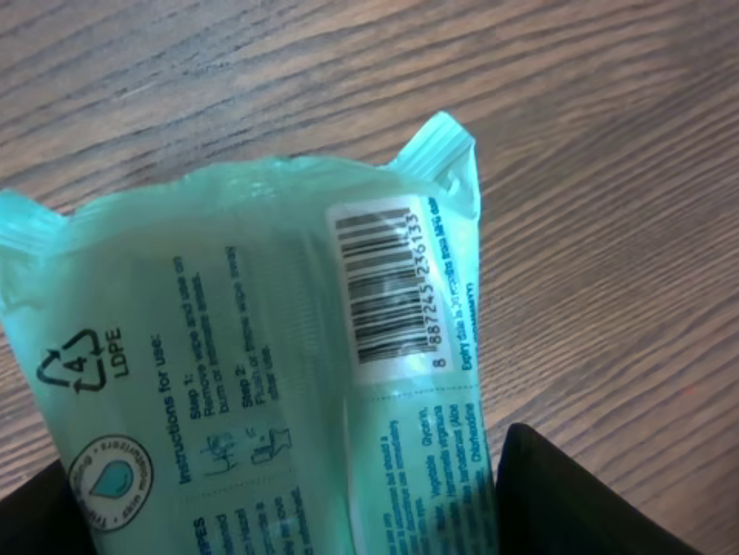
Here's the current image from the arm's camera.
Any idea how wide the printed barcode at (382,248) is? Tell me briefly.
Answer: Approximately 12 mm.
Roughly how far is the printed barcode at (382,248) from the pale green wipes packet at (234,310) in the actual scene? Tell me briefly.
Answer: Straight line: 24 mm.
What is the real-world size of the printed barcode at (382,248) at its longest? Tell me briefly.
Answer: Looks like 23 mm.
